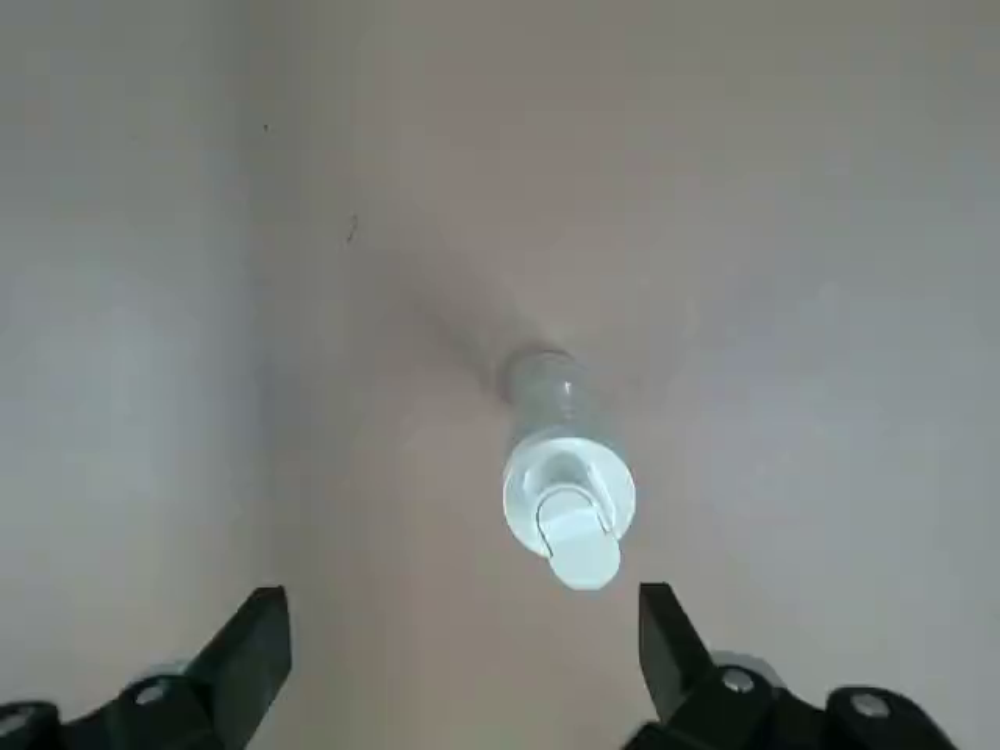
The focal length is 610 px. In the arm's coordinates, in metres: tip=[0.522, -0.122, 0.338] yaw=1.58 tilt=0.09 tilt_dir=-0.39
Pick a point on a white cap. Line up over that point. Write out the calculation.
White cap: at (567, 485)
Spot straight below the gripper: (507, 363)
Error right in the image ≈ 0.032 m
Error up in the image ≈ -0.007 m
Image right, in the arm's axes = (cos(yaw), sin(yaw)) = (cos(1.58), sin(1.58)) = (-0.009, 1.000)
Image up, in the arm's axes = (-sin(yaw), cos(yaw)) = (-1.000, -0.009)
Move = error right * image right + error up * image up = 0.032 * (-0.009, 1.000) + (-0.007) * (-1.000, -0.009) = (0.007, 0.032) m
Goal = tip + move = (0.522, -0.122) + (0.007, 0.032) = (0.529, -0.090) m
Distance to move = sqrt(0.007^2 + 0.032^2) = 0.033 m
Lined up before the move (within 0.02 m)? 0.033 >= 0.02, so no
